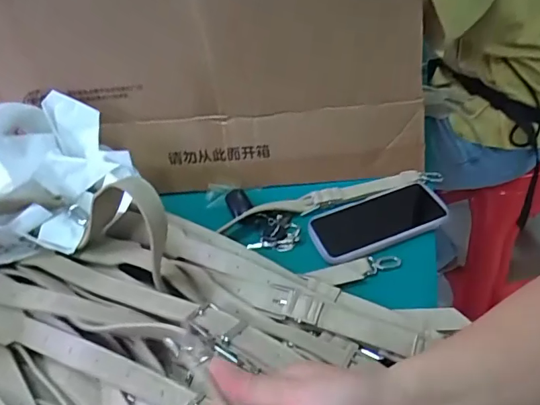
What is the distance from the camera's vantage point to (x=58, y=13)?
0.65 meters

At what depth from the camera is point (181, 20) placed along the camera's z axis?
611mm

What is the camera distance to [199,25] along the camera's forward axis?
1.985 feet

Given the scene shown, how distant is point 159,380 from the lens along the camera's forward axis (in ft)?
1.28

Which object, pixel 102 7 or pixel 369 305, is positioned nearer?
pixel 369 305

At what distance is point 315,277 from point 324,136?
0.23m

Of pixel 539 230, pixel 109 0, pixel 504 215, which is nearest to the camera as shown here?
pixel 109 0

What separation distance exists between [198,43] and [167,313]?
14.17 inches

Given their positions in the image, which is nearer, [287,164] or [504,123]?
[287,164]

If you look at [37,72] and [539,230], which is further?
[539,230]

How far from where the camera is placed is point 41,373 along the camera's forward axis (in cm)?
46.4

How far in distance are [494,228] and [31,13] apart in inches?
40.16

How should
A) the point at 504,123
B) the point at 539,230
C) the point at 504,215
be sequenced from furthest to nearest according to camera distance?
the point at 539,230 → the point at 504,215 → the point at 504,123

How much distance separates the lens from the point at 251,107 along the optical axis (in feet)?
2.44

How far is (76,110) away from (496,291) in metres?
1.13

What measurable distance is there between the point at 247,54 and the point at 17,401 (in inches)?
18.02

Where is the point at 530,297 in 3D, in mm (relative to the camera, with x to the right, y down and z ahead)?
(190, 69, 322)

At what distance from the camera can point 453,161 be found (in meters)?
0.91

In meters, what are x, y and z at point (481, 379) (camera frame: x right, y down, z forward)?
(0.130, 0.109, 0.277)

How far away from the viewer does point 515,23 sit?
70.3cm

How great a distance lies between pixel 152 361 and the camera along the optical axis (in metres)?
0.43

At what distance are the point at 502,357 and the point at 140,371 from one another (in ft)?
0.92

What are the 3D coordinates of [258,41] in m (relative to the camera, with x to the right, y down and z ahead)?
(-0.013, -0.205, 0.596)
